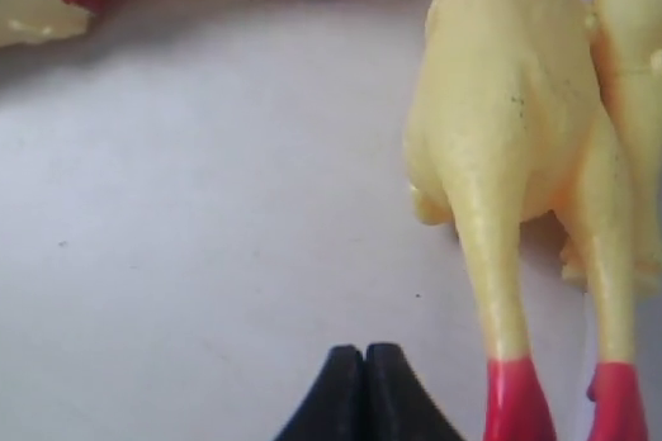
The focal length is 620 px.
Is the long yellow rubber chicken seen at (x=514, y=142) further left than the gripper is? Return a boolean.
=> False
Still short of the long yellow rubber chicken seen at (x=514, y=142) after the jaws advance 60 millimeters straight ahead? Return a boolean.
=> True
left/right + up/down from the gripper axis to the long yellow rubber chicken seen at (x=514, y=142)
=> Right by 52 millimeters, then up by 24 millimeters
